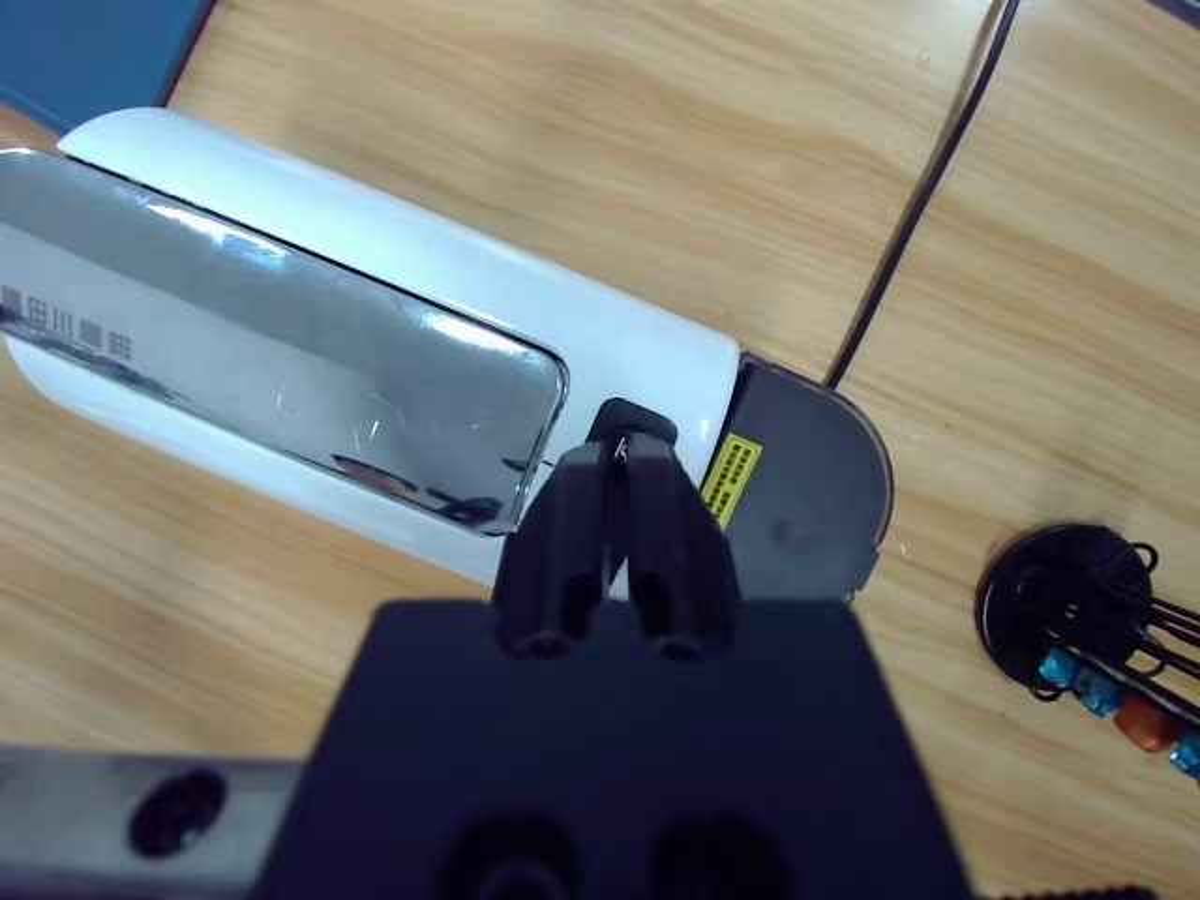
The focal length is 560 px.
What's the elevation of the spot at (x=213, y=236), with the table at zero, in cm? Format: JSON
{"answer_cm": 21.7}
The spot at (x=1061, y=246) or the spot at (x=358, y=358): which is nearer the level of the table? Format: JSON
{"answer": "spot at (x=1061, y=246)"}
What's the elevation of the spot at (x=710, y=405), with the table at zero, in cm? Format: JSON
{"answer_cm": 21.3}
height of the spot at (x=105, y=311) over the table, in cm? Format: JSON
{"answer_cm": 22.1}
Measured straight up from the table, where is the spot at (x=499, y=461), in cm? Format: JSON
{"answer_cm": 21.9}
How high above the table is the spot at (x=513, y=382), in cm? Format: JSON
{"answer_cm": 21.9}
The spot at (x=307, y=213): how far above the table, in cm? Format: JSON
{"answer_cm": 20.9}
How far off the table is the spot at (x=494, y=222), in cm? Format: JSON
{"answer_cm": 0.0}
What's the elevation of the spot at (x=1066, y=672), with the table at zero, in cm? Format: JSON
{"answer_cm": 4.0}
